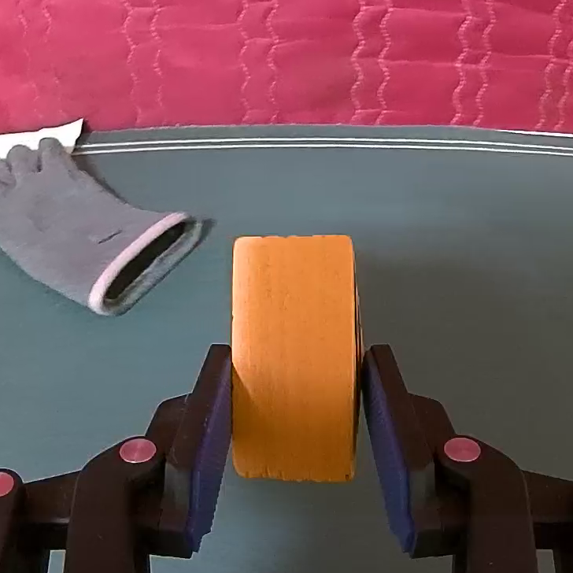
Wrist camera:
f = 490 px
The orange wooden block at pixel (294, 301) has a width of 0.029 meters.
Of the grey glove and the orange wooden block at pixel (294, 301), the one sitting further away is the grey glove.
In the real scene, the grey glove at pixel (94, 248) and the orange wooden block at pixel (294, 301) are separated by 0.197 meters, point to point.
